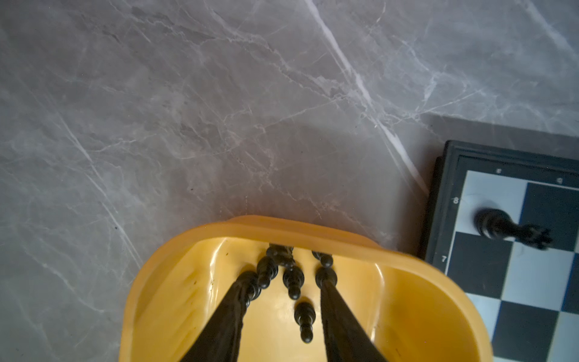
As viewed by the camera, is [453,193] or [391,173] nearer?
[453,193]

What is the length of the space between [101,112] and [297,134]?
0.152m

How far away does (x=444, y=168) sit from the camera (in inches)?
4.89

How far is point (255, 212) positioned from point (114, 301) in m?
0.137

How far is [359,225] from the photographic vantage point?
0.493ft

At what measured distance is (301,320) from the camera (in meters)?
0.143

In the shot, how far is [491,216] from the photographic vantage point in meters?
0.120

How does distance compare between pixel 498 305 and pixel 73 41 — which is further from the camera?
pixel 73 41

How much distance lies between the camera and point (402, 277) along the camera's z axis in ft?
0.437

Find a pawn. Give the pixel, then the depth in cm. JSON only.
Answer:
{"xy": [304, 320], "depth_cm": 14.3}

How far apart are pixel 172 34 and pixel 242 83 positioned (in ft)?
0.203

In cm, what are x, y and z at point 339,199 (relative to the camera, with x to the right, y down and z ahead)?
(4.1, 1.6, 15.0)

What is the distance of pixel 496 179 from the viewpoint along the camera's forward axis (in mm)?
124

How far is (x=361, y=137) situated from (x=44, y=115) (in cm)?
24.4

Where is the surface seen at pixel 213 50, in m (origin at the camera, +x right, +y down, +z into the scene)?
(-0.051, -0.087, 0.149)

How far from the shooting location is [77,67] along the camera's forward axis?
15.5 cm

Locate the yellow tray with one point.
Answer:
(282, 222)

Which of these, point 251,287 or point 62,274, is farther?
point 62,274

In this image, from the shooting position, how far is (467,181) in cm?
12.5
